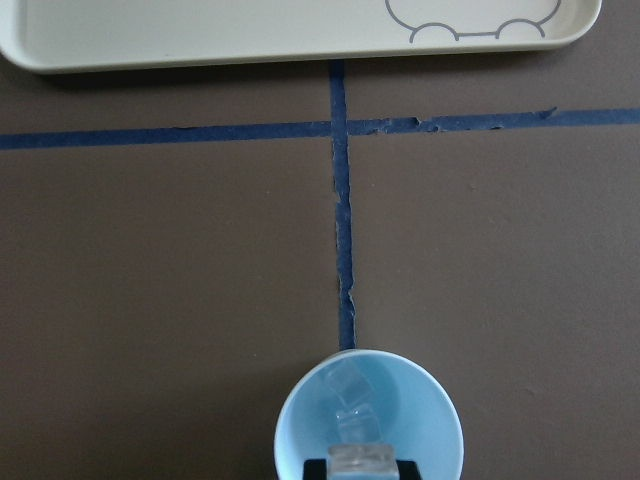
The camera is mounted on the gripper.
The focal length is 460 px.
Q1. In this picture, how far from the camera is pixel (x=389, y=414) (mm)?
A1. 257 mm.

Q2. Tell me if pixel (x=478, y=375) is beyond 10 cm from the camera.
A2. Yes

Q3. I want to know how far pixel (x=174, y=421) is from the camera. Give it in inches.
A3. That's 10.6 in.

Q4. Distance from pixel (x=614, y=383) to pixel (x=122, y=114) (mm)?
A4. About 338 mm, straight-line.

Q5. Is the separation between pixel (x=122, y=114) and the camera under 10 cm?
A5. No

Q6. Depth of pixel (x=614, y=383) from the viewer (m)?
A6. Approximately 0.269 m.

